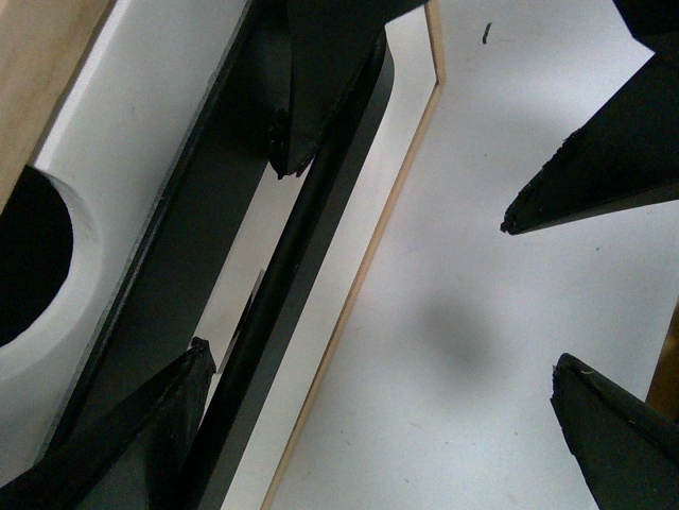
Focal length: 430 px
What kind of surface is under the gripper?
It's a smooth white surface with a few small specks and smudges.

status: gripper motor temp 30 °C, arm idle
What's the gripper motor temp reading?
30 °C

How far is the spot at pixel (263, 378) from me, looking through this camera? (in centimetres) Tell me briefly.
Looks like 9 cm.

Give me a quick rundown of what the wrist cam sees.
Dark, rough-tipped gripper fingers reach in from the edges over a pale surface. A thin tan strip runs diagonally through the view, with long black and white parts to its left. There's also a dark round opening in a white part at the left edge.

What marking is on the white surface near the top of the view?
a short dark mark

